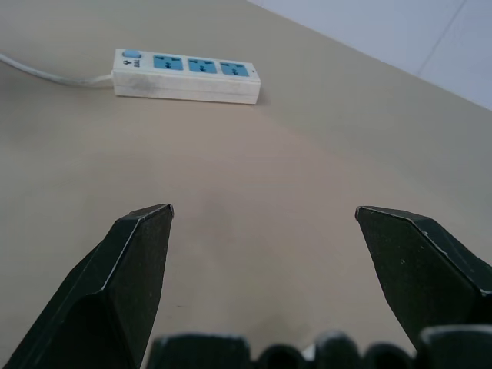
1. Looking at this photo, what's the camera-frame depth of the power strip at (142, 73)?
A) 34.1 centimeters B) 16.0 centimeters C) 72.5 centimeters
A)
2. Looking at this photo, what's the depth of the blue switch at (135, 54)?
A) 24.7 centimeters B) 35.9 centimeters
B)
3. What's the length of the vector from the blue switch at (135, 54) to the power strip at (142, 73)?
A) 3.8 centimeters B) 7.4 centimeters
A)
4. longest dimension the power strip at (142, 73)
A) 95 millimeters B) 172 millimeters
B)
